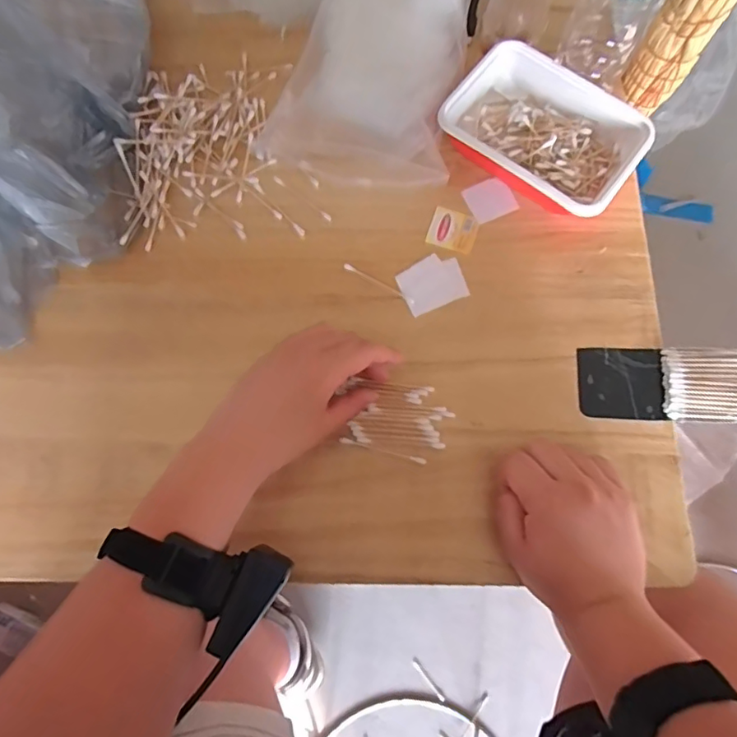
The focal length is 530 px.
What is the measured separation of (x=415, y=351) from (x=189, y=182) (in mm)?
269

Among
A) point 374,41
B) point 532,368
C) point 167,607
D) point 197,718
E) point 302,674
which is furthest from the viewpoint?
point 302,674

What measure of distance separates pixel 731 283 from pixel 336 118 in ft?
2.751

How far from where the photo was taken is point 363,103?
503 mm

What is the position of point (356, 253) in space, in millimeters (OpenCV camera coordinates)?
(-11, -105, 483)

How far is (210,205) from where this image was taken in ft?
1.643

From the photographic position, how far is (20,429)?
0.461m

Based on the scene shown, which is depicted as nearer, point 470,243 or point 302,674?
point 470,243

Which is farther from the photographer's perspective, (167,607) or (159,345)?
(159,345)

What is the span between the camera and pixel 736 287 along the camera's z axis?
0.963 meters

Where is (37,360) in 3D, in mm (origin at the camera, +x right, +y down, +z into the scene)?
(-297, -7, 475)

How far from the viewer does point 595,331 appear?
0.451 metres

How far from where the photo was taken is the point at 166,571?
325mm

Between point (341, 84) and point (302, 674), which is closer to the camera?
point (341, 84)

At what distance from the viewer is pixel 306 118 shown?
1.666ft

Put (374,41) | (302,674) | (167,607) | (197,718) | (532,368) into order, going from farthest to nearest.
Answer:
(302,674), (374,41), (532,368), (197,718), (167,607)

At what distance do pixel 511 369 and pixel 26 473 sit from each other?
0.417 meters

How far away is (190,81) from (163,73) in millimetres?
37

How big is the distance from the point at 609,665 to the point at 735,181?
1039mm

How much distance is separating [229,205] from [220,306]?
10.1 cm

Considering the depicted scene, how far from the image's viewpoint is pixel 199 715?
1.218 ft

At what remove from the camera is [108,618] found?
31.4 cm

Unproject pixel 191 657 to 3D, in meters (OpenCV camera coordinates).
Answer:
(-0.114, 0.186, 0.341)
